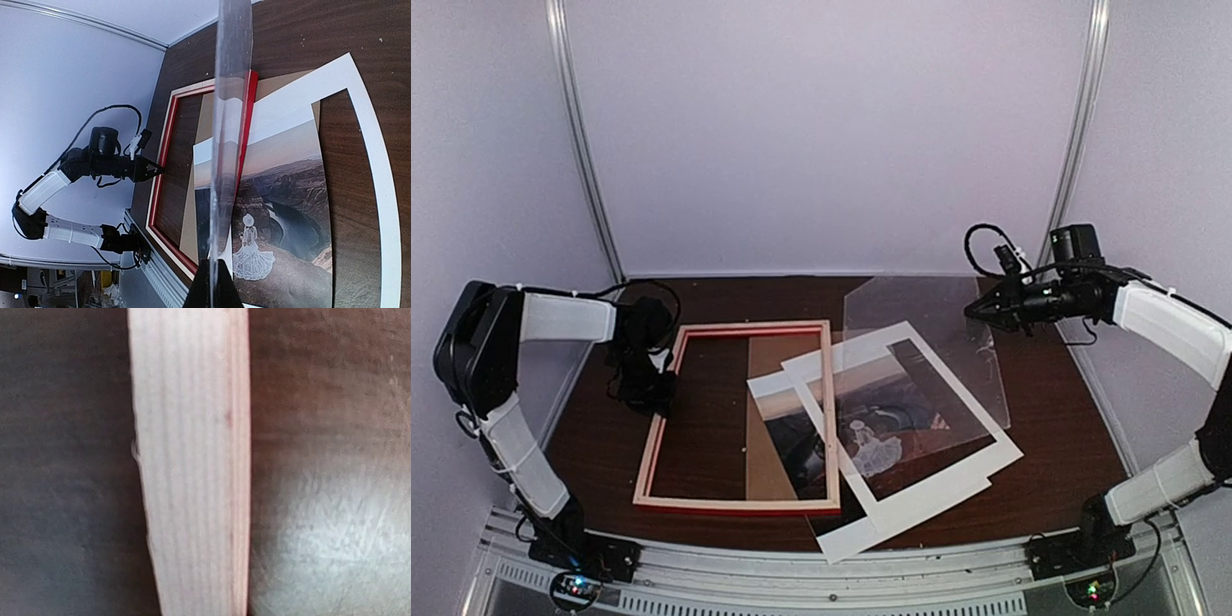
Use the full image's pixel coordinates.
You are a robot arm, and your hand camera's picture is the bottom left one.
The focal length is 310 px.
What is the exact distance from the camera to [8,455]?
2.83 inches

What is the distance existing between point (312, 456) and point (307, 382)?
0.018 metres

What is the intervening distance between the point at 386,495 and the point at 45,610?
0.377 ft

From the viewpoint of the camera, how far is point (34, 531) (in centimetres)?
7.9

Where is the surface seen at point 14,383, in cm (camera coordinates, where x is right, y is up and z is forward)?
(-4.8, 2.1, 6.6)

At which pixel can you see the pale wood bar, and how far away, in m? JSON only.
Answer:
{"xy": [191, 483], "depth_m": 0.052}

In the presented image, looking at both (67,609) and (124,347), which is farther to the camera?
(67,609)

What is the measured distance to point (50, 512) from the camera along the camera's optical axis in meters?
0.077

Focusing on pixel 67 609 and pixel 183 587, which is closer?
pixel 183 587

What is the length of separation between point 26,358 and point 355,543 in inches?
4.00

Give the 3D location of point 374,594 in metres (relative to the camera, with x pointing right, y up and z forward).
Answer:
(0.058, -0.044, 0.086)

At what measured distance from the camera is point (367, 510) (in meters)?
0.077

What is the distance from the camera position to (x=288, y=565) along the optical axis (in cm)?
8.2

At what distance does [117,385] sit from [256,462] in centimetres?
3.7

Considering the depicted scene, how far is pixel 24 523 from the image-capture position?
0.256 feet

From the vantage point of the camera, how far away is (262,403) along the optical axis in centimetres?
6.9

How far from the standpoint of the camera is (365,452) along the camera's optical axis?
0.236ft
